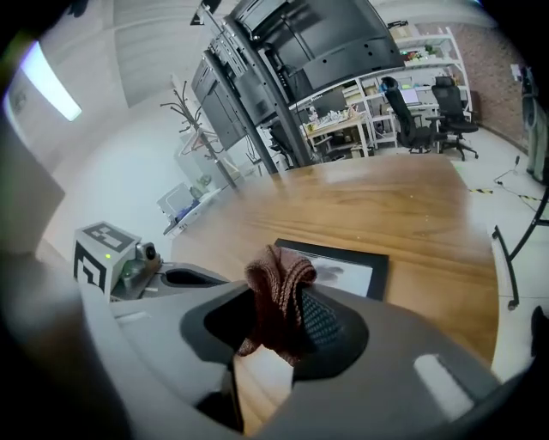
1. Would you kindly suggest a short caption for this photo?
Gripper holding fabric above a wooden table
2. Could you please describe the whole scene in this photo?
A gripper is holding a bunched-up, dark reddish-brown cloth above a wooden table, where a dark-framed picture or panel is lying. Behind the table are large black screens on a stand, a coat rack, shelves and a desk. The room has pale walls and a brick-coloured section at the right.
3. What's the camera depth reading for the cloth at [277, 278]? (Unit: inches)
3.4 inches
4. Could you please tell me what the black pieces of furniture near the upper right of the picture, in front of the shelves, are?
They are black office chairs.
